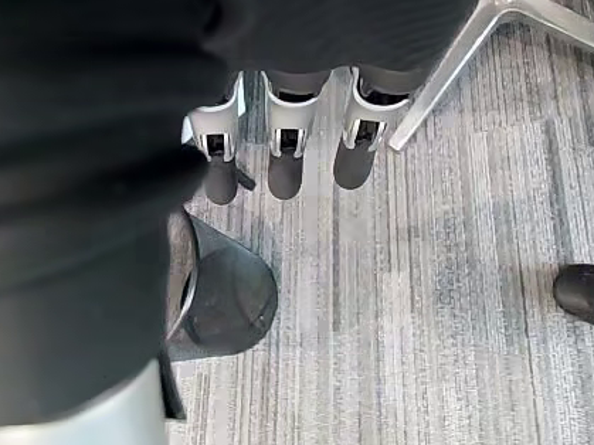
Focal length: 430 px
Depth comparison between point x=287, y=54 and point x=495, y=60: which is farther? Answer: point x=495, y=60
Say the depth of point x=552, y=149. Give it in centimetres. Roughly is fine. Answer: 58 centimetres
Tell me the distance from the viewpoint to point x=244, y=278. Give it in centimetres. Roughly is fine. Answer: 62 centimetres
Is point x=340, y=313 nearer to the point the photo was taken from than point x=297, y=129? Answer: nope
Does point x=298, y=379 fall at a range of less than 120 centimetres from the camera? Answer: yep
